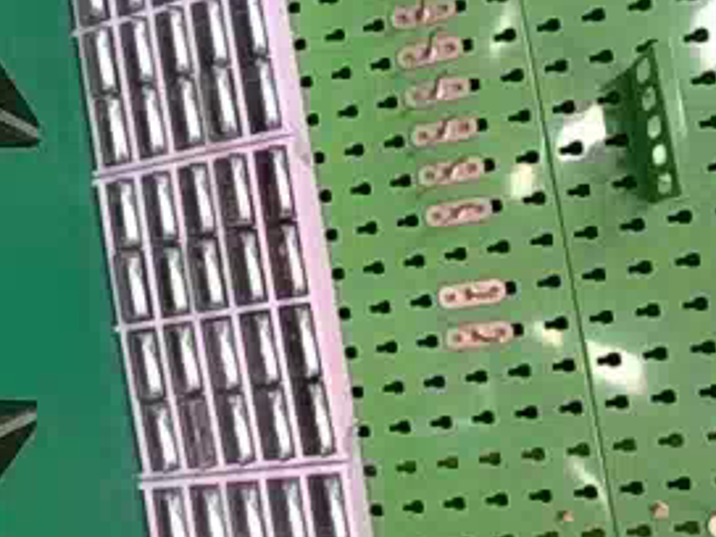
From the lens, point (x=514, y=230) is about 70.5 centimeters away.
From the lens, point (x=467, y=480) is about 70.6 centimeters away.
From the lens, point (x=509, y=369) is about 70.4 centimeters away.
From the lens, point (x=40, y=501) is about 41.6 centimeters away.
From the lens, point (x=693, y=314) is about 68.9 centimeters away.
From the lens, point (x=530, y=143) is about 70.4 centimeters away.
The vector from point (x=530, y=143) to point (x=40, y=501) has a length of 62.9 centimeters.
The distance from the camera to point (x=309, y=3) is 72.6 centimeters.
